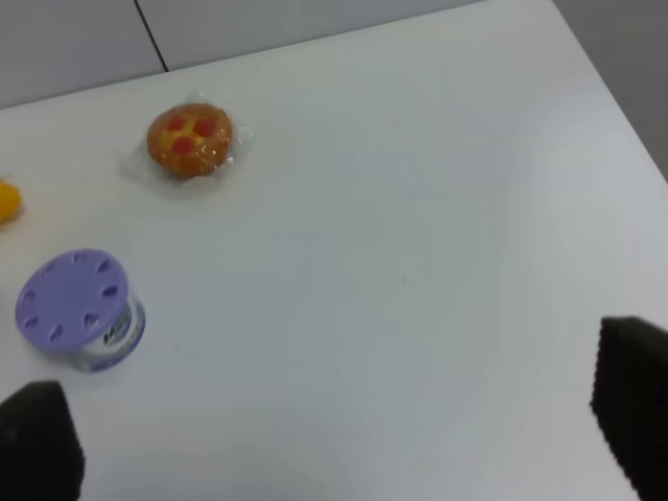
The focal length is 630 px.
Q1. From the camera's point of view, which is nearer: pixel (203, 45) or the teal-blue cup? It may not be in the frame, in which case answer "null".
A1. null

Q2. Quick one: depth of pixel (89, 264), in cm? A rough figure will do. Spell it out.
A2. forty-six centimetres

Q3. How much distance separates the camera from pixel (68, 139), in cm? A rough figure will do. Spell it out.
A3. sixty-three centimetres

